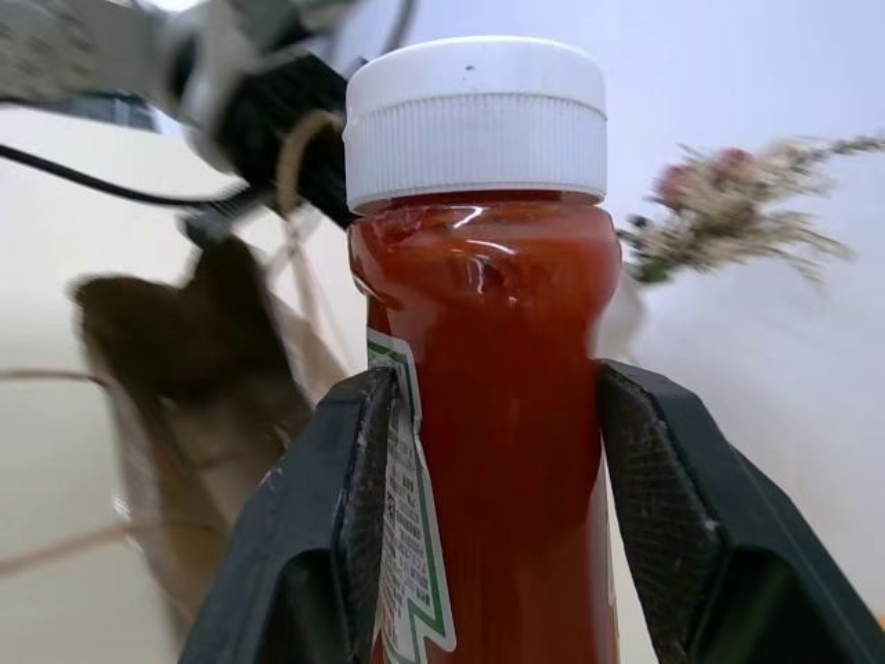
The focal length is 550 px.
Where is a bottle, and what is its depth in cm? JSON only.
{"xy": [487, 249], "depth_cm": 8.1}
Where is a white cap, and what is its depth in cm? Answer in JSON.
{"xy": [465, 114], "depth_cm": 8.0}
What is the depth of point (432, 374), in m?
0.088
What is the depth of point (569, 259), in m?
0.083
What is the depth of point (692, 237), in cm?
47.4
